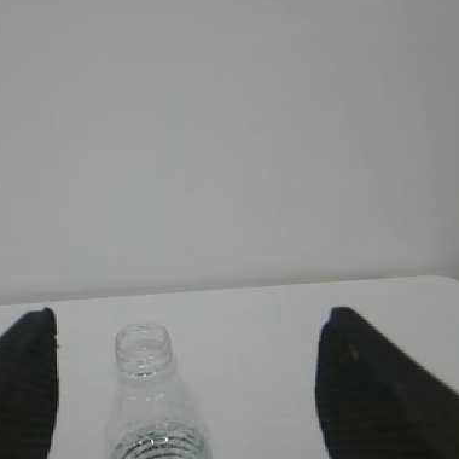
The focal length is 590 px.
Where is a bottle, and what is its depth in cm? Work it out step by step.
Location: (157, 422)
Edges: (109, 420), (201, 420)
Apparent size = 201 − 109 = 92 px
Actual size ≈ 5.2 cm
Depth = focal length × actual size ÷ apparent size = 590 × 5.2 ÷ 92 = 33.3 cm
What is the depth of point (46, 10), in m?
0.520
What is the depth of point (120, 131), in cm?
57.8
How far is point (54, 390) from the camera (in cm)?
11.7
